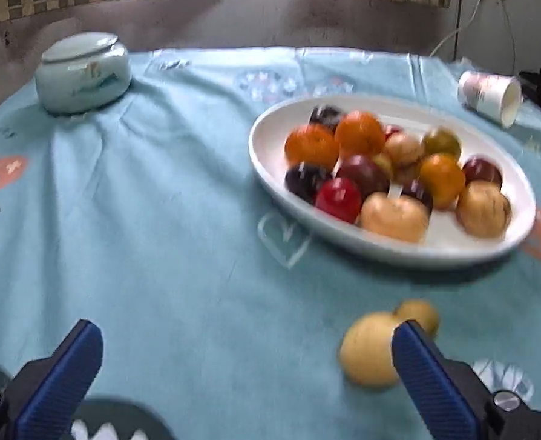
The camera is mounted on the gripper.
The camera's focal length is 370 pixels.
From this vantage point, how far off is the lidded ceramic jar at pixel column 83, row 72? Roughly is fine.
39cm.

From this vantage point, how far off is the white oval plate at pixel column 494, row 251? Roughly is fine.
20cm.

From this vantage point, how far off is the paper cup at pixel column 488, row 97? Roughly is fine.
43cm.

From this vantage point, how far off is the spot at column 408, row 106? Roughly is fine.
39cm.

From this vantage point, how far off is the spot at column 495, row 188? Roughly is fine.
25cm.

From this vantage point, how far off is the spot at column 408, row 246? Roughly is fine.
20cm.

